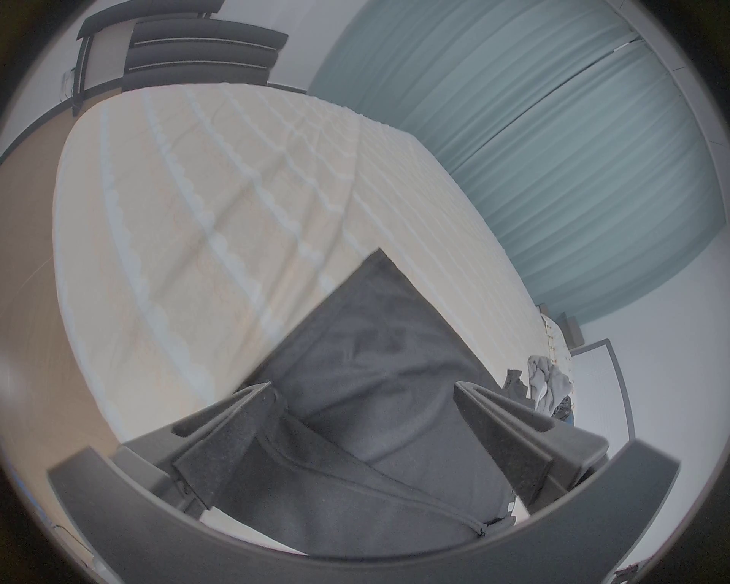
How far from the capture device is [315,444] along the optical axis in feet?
0.422

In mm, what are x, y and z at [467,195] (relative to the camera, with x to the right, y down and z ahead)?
(729, -677, 1203)

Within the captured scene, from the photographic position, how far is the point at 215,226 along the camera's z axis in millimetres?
153

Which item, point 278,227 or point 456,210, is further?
point 456,210

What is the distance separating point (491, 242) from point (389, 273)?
87.0cm

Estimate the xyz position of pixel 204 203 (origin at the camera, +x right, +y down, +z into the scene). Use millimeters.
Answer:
(-159, -89, 152)

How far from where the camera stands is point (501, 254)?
2.939 feet

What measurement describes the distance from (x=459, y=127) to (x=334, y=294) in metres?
1.477

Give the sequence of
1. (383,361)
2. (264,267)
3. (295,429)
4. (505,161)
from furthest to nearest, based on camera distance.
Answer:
(505,161)
(383,361)
(264,267)
(295,429)

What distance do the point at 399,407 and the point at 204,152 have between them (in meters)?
0.374

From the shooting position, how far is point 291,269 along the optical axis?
18.6cm

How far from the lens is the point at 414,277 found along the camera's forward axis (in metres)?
0.302

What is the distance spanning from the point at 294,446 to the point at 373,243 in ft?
0.833

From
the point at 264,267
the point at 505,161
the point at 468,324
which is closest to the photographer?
the point at 264,267

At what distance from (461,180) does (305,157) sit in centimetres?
130.7

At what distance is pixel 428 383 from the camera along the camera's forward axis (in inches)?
8.68

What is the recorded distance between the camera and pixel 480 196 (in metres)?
1.164

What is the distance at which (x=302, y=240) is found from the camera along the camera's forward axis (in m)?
0.206

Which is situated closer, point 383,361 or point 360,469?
point 360,469

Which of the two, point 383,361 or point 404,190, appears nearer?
point 383,361

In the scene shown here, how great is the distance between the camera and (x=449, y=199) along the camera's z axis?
2.225 ft

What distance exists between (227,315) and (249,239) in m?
0.078

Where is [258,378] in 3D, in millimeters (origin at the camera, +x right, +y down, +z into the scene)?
(-78, 64, 128)
